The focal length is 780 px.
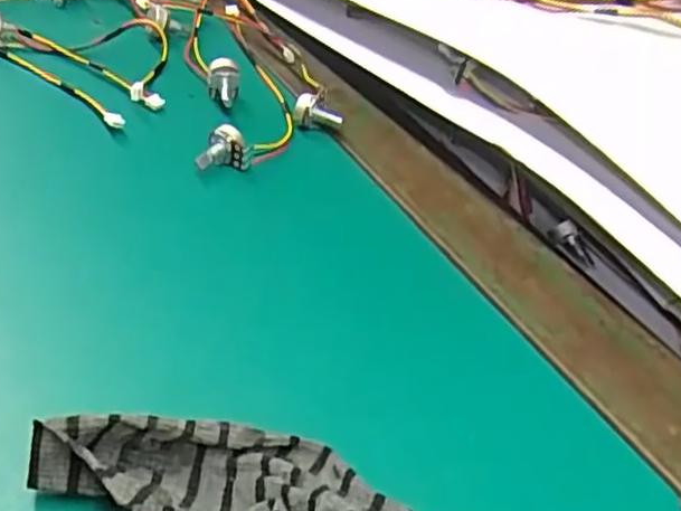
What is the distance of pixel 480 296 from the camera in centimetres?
31.9

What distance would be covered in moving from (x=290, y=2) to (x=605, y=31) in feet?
0.60

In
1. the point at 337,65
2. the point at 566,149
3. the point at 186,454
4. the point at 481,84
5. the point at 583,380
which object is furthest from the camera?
the point at 337,65

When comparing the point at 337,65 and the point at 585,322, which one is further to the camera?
the point at 337,65

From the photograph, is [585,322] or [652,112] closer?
[585,322]

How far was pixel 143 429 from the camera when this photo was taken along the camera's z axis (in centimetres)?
22.8

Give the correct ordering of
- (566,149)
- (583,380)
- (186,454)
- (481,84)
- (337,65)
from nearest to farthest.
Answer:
(186,454), (583,380), (566,149), (481,84), (337,65)

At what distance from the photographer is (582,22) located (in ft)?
1.24

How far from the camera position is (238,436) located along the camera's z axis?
0.775 feet

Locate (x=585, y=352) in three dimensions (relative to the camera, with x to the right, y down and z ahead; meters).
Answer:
(0.092, 0.036, 0.301)

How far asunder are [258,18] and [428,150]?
0.491 ft

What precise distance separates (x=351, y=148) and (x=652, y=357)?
164 mm

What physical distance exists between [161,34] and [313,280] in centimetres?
16.7

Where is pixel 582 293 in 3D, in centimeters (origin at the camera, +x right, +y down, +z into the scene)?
(9.9, 1.5, 32.6)

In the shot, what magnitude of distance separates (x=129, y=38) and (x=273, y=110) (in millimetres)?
106

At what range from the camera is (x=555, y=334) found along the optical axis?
0.999 feet

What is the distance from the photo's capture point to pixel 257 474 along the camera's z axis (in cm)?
23.4

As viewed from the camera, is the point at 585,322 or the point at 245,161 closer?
the point at 585,322

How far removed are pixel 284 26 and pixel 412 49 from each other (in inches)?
4.24

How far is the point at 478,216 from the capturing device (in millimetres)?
355

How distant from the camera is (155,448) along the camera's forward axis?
0.24 meters

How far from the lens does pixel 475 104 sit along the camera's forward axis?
0.36 m

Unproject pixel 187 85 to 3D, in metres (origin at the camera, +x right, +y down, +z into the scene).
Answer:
(-0.081, -0.090, 0.404)
